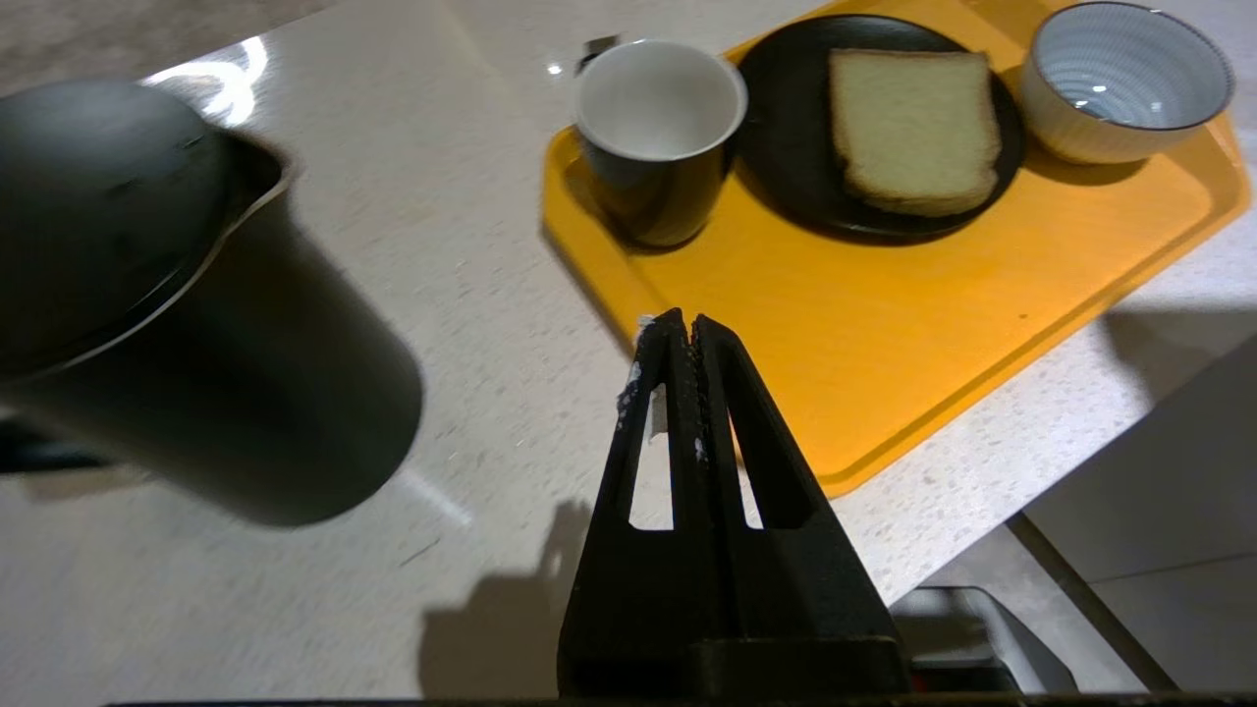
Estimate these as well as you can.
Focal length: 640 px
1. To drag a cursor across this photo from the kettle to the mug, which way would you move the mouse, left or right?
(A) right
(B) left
(A)
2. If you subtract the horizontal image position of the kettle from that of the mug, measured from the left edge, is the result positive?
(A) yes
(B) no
(A)
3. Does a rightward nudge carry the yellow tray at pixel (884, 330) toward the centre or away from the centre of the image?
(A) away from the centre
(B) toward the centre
(A)
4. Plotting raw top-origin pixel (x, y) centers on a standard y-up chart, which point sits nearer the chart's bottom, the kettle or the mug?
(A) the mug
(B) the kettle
(A)
